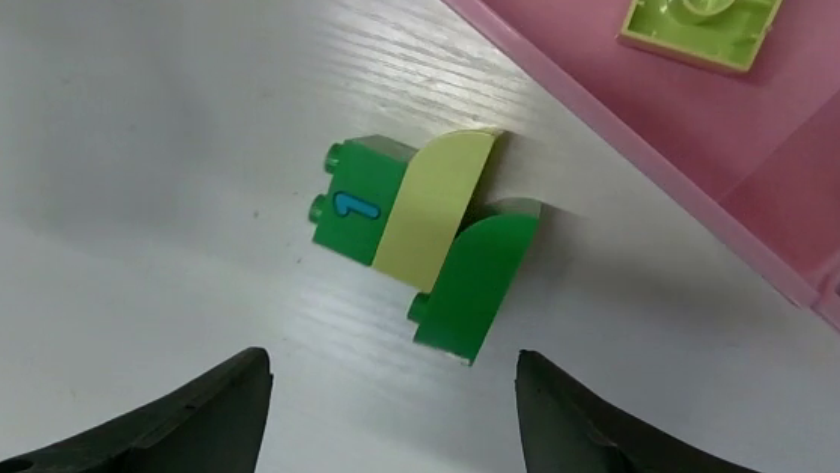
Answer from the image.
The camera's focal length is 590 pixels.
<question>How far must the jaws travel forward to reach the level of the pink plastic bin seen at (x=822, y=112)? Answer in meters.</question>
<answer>0.053m or so.</answer>
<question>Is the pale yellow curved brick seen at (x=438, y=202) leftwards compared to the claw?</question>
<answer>nope</answer>
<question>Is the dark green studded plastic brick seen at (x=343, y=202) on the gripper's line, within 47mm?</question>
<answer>yep</answer>
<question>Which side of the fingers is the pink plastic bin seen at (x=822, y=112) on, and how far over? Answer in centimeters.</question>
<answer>11.3cm right or so.</answer>
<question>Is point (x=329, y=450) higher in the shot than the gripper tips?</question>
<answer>Nope.</answer>
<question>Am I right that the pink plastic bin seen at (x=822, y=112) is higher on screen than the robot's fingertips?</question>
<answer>Yep.</answer>
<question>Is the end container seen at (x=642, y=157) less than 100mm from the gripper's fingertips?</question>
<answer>yep</answer>
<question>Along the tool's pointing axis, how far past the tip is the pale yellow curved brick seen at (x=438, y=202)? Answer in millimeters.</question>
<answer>39mm more.</answer>
